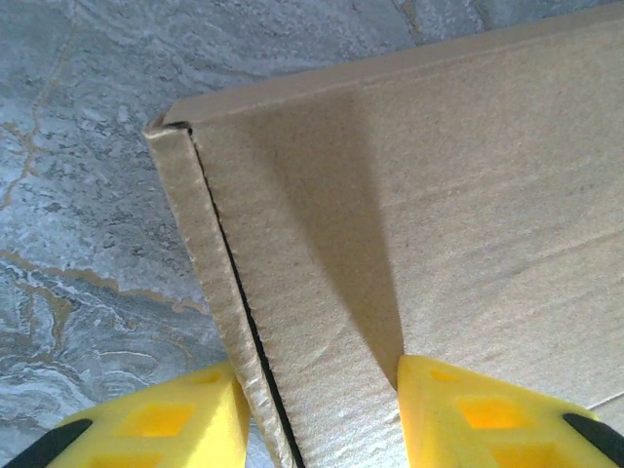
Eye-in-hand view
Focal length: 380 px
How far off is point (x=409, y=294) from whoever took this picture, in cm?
approximately 8.2 cm

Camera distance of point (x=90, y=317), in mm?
approximately 107 mm

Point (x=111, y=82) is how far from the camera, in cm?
approximately 8.7 cm

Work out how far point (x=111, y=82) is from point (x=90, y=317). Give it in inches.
approximately 2.5 in

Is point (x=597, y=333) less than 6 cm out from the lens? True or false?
false

